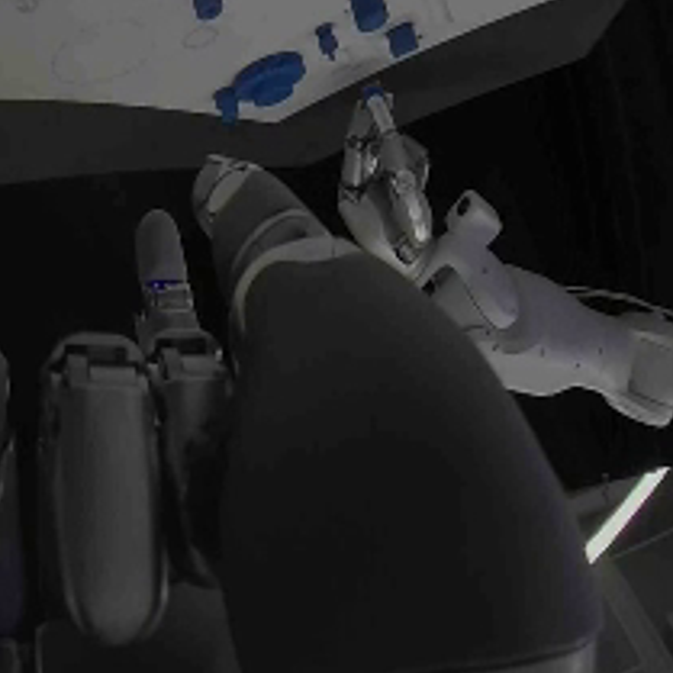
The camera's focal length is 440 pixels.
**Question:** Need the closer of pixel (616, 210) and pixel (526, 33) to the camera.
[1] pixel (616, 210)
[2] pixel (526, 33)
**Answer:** 2

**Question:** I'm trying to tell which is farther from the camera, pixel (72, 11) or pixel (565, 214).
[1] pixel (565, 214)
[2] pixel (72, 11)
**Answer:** 1

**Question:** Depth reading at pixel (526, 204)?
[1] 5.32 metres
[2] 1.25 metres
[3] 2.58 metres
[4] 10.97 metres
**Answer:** 2

